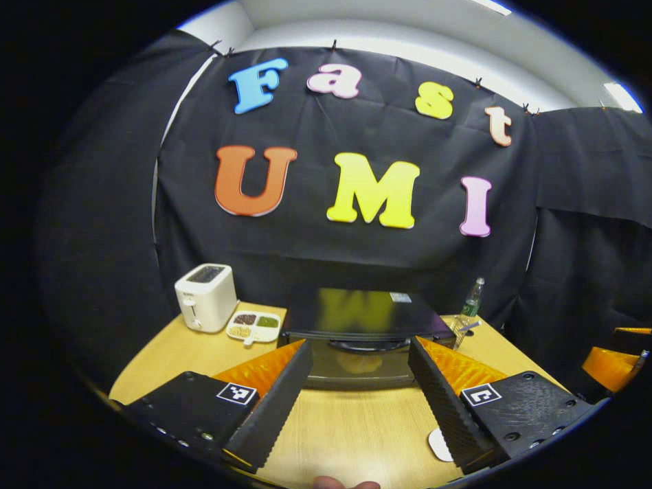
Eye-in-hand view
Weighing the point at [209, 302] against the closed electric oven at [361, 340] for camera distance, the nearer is the closed electric oven at [361, 340].
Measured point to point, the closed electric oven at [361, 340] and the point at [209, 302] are 398 millimetres apart.
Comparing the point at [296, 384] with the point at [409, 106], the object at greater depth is the point at [409, 106].
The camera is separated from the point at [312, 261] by 789 millimetres.
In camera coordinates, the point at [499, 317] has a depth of 794 millimetres.
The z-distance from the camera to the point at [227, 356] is 430 millimetres.
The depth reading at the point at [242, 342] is 498 millimetres.
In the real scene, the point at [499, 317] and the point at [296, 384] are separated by 1166 millimetres, point to point.
